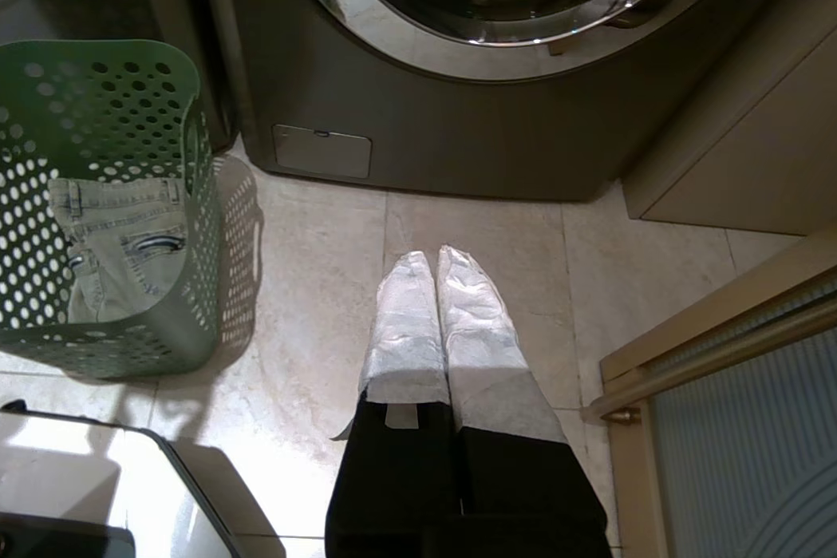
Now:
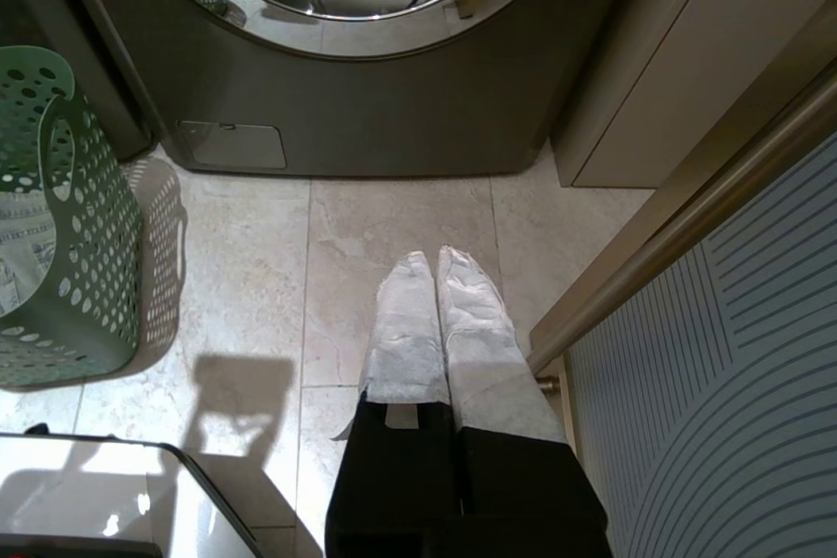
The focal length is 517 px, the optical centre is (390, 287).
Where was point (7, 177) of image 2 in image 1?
[93, 166]
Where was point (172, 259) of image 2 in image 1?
[248, 261]
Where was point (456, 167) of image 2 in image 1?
[533, 191]
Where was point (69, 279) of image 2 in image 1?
[189, 281]
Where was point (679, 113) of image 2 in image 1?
[765, 160]
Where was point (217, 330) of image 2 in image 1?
[293, 335]
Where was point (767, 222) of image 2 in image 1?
out of view
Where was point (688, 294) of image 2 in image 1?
[827, 348]
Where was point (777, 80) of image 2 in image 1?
out of view
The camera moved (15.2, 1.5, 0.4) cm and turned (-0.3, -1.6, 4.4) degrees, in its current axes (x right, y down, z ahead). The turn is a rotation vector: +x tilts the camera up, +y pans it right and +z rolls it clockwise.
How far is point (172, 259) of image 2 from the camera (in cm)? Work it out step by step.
In image 1: (248, 261)
Lens distortion: small
Without the rotation = (248, 261) rotated by (0.3, 1.6, -4.4) degrees = (262, 269)
Shift in x = 262 - 172 = 90 px
Pixels from centre = 262 - 390 = -128 px
Depth = (focal length * move right - pixels from centre * move ahead) / shift = (517 * 15.2 - (-128) * 0.4) / 90 = (7858.4 - (-51.2)) / 90 = 7909.6 / 90 = 87.9 cm
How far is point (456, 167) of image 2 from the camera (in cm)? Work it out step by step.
In image 1: (533, 191)
Lens distortion: small
Without the rotation = (533, 191) rotated by (0.3, 1.6, -4.4) degrees = (541, 176)
Shift in x = 541 - 456 = 85 px
Pixels from centre = 541 - 390 = 151 px
Depth = (focal length * move right - pixels from centre * move ahead) / shift = (517 * 15.2 - 151 * 0.4) / 85 = (7858.4 - 60.4) / 85 = 7798 / 85 = 91.7 cm
